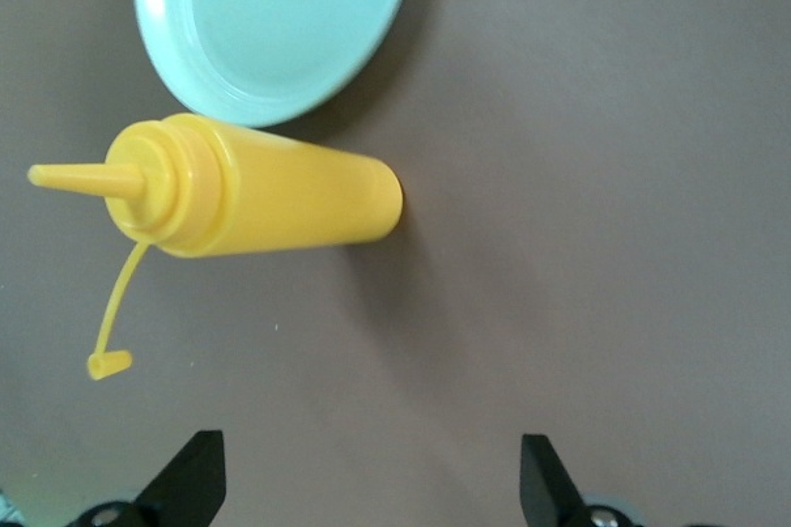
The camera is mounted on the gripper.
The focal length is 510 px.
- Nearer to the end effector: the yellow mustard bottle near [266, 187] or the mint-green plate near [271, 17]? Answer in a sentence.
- Of the mint-green plate near [271, 17] and the yellow mustard bottle near [266, 187], the one the claw is nearest to is the yellow mustard bottle.
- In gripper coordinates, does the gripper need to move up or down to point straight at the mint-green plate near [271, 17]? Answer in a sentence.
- In the end effector's frame, the vertical direction toward the mint-green plate near [271, 17] is up.
